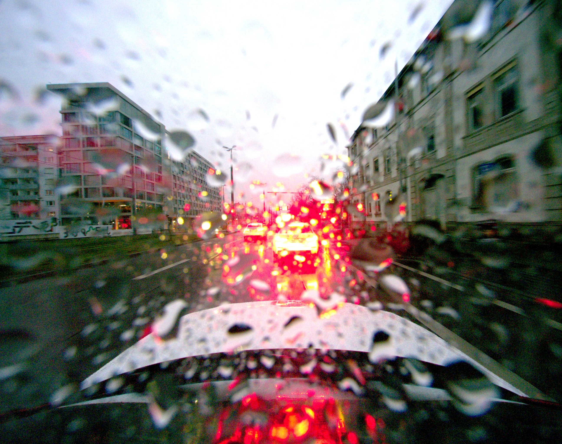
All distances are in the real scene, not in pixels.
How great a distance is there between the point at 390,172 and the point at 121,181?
6077 cm

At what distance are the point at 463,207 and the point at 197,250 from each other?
1480 centimetres

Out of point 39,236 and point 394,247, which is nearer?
point 394,247

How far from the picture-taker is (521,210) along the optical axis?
8564mm

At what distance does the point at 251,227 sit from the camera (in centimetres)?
1764

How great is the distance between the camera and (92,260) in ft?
27.8

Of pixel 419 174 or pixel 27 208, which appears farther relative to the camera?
pixel 27 208

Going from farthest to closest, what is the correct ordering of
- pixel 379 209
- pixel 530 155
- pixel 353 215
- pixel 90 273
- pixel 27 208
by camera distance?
1. pixel 27 208
2. pixel 353 215
3. pixel 379 209
4. pixel 530 155
5. pixel 90 273

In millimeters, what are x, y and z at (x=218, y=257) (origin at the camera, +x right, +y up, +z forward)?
(-2853, -1571, 9030)

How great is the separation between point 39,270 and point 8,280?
1.55 metres

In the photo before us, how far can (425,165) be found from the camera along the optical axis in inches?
562

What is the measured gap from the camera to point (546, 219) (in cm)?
763

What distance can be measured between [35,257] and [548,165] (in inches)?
959

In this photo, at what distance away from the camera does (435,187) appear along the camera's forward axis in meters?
14.0

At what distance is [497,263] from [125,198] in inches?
2629

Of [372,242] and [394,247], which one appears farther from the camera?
[372,242]

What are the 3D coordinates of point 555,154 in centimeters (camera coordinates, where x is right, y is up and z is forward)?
(942, 228, 731)

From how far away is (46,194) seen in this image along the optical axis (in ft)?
187

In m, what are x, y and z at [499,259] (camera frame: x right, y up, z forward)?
(6.94, -1.23, 6.80)

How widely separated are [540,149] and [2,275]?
61.5 ft

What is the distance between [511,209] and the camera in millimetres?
8944

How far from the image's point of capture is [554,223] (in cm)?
745

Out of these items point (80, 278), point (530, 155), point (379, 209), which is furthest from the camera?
point (379, 209)
